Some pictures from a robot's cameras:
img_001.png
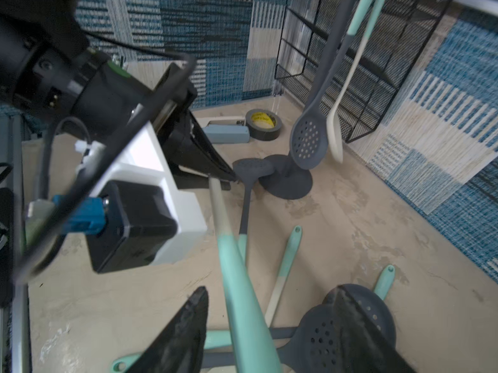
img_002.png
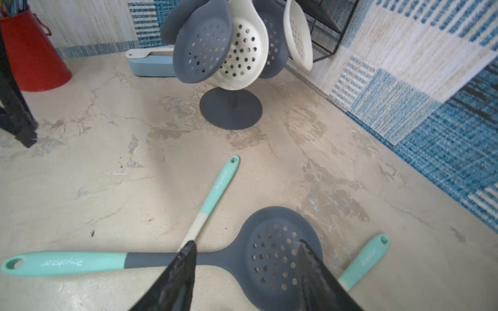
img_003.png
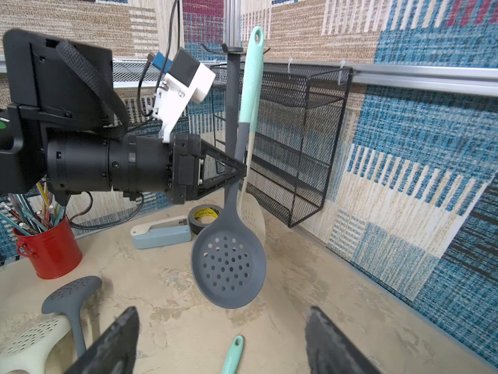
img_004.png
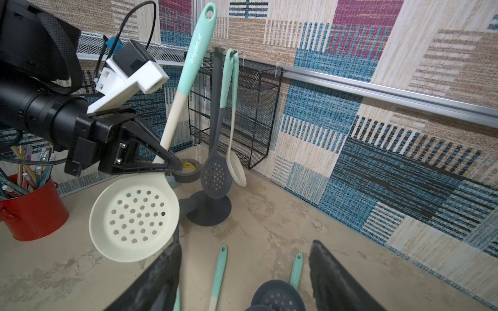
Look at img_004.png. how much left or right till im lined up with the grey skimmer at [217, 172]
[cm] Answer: Looks like 7.9cm to the left.
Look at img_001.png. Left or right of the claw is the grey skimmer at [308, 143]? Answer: My answer: right.
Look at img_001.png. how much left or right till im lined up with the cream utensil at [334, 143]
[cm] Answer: My estimate is 11.5cm to the right.
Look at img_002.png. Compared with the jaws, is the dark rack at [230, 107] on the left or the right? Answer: Left.
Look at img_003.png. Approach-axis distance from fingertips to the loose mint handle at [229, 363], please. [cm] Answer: Roughly 14.1cm ahead of the tips.
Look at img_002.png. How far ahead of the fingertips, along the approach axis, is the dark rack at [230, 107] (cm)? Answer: Something like 32.8cm.
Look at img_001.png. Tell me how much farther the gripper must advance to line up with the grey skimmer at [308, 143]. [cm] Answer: 34.9cm.
